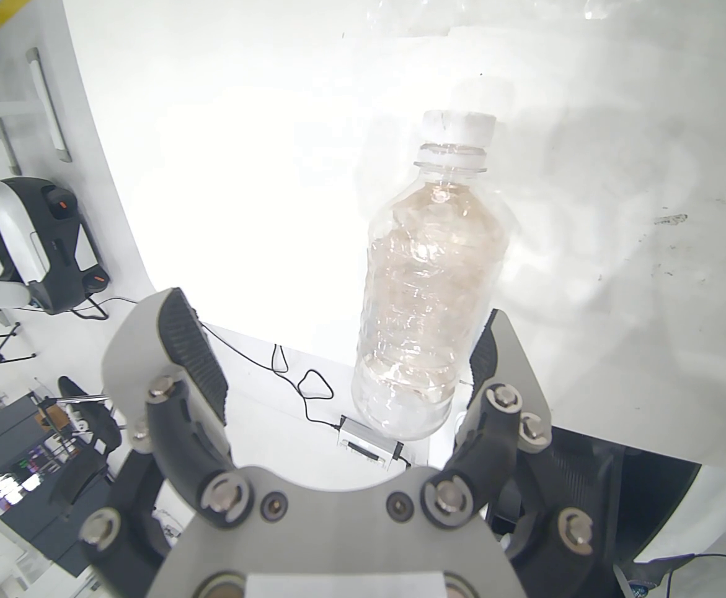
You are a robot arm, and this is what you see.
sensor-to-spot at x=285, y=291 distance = 25.3 cm
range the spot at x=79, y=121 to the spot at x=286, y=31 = 160.3 cm
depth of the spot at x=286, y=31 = 15.9 cm
